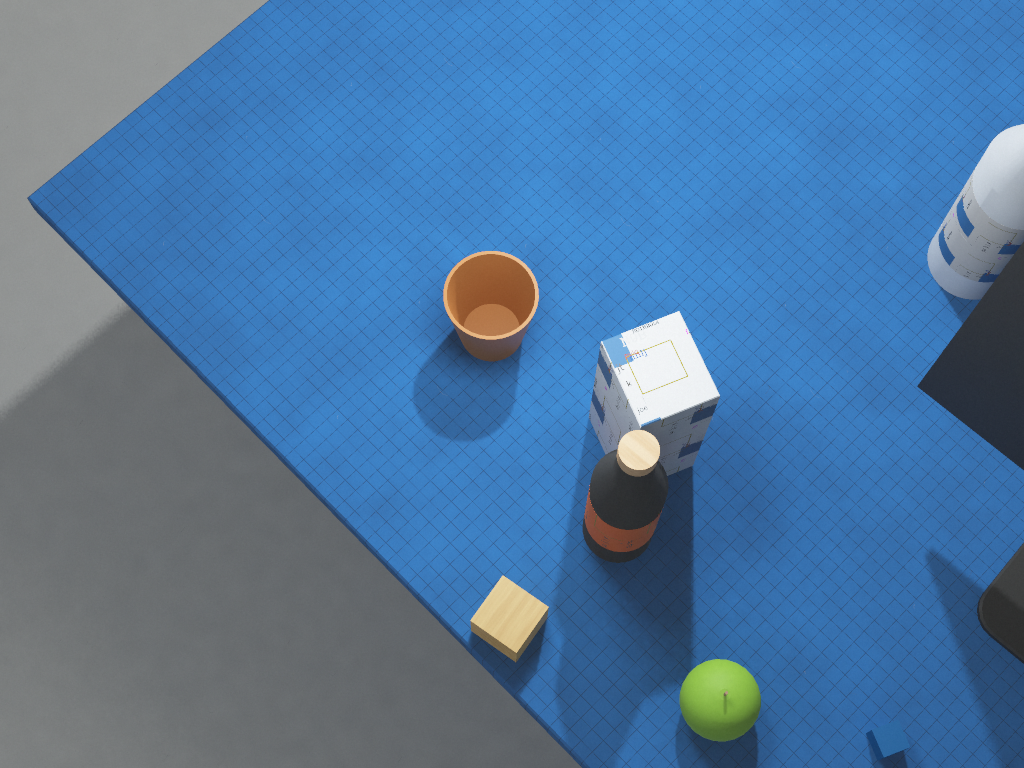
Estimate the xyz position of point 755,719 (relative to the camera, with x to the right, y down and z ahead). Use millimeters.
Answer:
(194, 267, 1305)

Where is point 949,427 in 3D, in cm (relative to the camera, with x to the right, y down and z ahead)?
(38.0, 3.8, 142.5)

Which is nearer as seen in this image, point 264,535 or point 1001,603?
point 1001,603

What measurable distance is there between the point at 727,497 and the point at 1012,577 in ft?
0.803

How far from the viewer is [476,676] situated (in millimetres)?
2039

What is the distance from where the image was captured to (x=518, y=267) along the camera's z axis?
4.544 feet

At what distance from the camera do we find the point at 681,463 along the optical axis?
1.387 metres

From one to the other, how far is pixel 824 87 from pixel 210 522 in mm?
994

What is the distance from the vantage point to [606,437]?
1.379 m

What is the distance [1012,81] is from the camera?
1536 mm

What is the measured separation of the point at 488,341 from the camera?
1.364 metres

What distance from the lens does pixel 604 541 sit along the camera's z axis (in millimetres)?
1329

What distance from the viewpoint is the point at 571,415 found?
1427 mm

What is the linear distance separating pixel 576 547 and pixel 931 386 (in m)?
0.323

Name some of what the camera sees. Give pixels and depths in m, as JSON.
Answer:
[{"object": "box", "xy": [654, 390], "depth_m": 1.235}, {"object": "block", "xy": [509, 618], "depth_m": 1.322}]

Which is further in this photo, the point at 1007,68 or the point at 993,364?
the point at 1007,68

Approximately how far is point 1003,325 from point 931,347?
0.318 metres

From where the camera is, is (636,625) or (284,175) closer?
(636,625)
